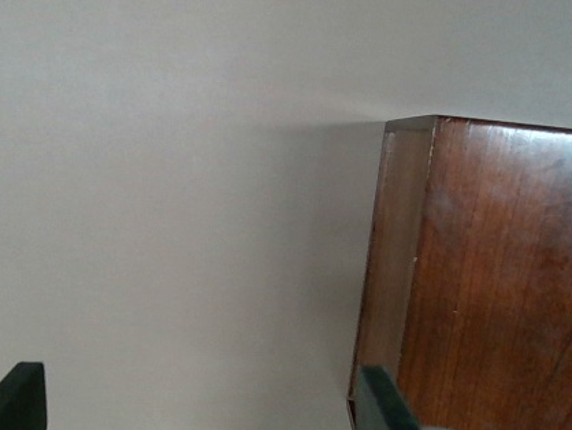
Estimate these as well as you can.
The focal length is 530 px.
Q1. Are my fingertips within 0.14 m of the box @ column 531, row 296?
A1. No.

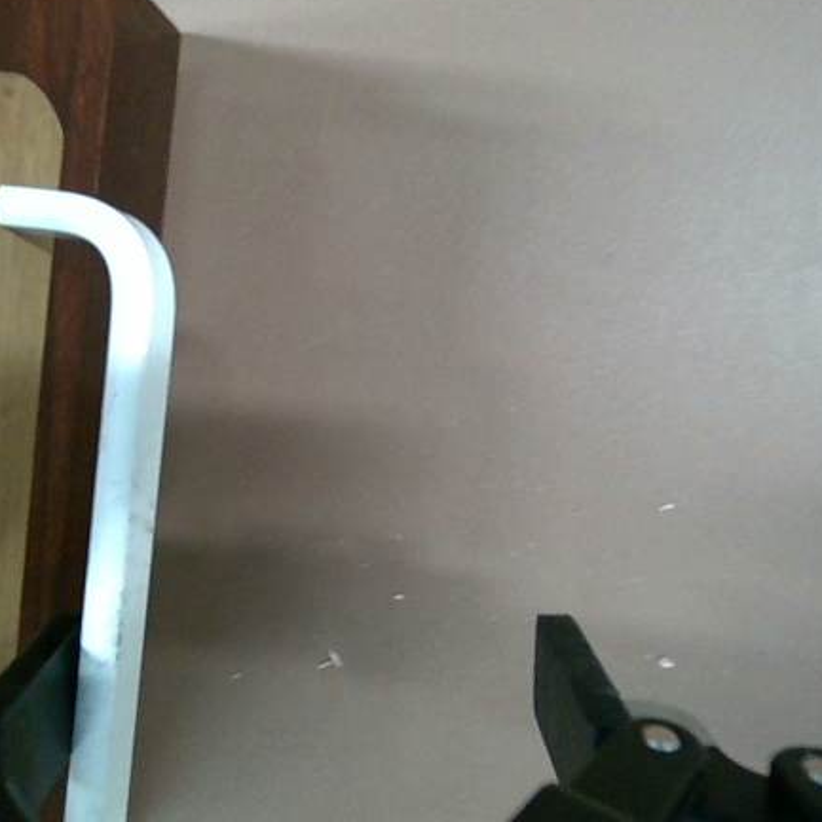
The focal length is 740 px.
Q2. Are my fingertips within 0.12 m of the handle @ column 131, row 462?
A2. Yes.

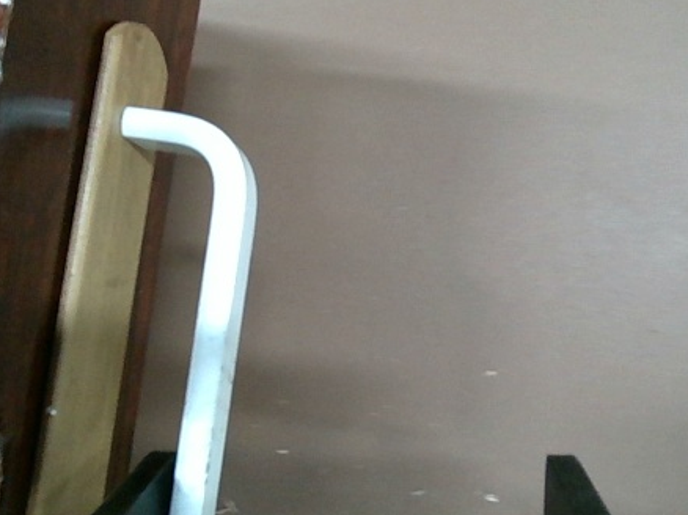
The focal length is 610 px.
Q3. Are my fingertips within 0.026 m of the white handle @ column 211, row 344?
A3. No.

